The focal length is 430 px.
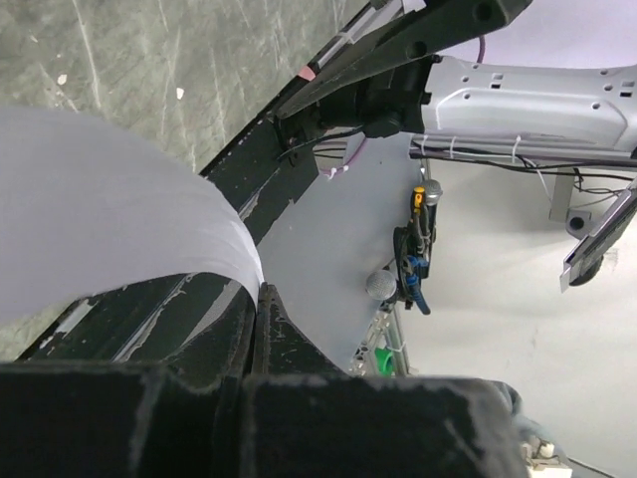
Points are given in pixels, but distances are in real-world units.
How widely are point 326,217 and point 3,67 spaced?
1.443 ft

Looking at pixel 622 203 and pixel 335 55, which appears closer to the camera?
pixel 335 55

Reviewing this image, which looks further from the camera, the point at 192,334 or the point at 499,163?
the point at 499,163

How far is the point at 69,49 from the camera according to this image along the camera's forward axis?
0.288m

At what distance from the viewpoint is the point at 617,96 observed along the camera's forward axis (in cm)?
39.7

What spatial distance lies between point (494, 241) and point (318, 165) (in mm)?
878

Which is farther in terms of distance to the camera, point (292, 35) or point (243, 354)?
point (292, 35)

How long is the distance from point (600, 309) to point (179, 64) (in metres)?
1.376

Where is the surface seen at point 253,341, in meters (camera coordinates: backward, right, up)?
(-0.095, -0.015, -0.023)

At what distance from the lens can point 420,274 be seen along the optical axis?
0.944 metres

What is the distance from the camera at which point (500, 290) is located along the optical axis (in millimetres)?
1454

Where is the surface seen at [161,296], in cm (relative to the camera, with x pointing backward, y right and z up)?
(-39.3, -14.8, -5.4)

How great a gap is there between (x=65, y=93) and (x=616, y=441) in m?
2.228

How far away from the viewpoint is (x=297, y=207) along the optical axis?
0.562m

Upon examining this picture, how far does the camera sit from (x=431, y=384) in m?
0.034

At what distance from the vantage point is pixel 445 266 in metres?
1.489

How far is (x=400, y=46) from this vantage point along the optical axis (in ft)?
0.699
